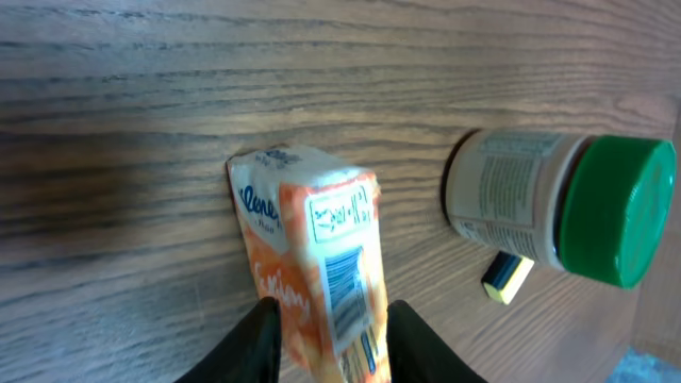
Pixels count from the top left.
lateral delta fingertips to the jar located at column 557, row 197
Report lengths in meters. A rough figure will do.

Right: 0.09 meters

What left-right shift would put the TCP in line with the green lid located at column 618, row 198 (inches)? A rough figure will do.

Right: 4 inches

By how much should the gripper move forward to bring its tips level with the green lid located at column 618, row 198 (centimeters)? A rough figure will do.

5 centimeters

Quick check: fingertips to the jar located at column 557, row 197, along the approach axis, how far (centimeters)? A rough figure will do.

6 centimeters

